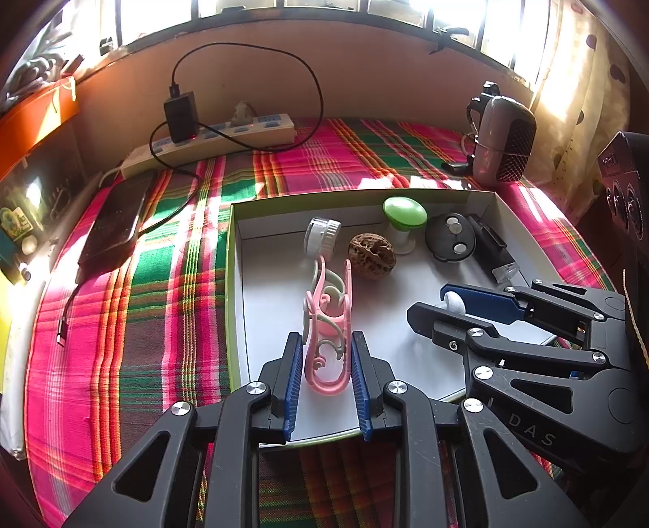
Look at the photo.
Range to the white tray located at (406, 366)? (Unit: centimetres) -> ~13.1 centimeters
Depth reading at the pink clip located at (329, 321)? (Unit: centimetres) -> ~11.5 centimeters
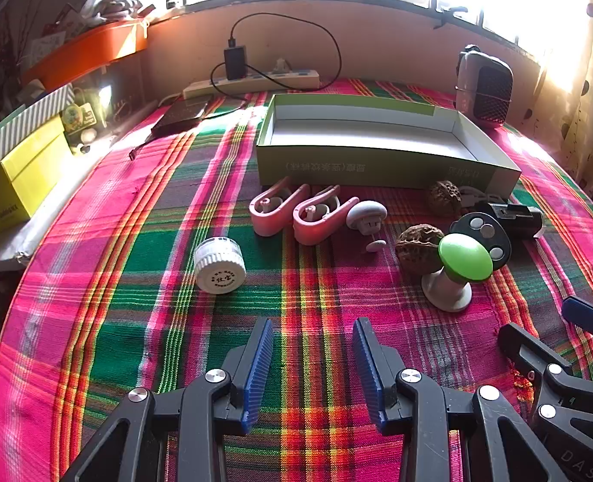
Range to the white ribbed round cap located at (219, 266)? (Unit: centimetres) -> ~12.6 centimeters
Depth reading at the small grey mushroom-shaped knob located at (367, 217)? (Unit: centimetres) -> ~15.3 centimeters
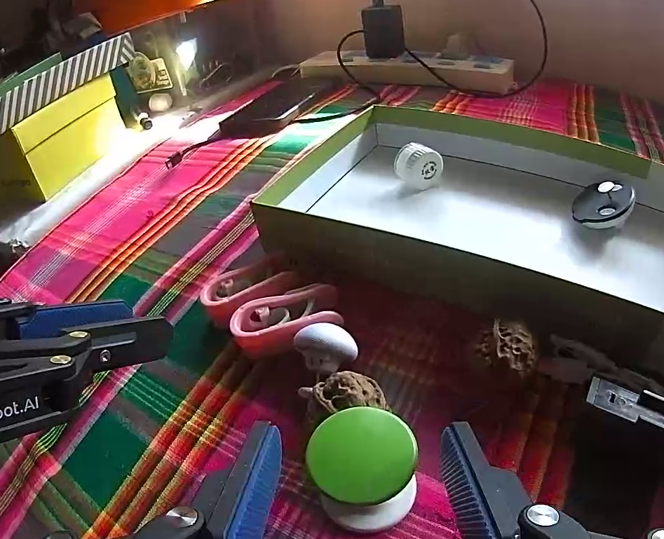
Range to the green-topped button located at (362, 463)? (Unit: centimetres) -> ~11.4 centimeters
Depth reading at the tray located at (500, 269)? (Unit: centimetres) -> ~16.3 centimeters
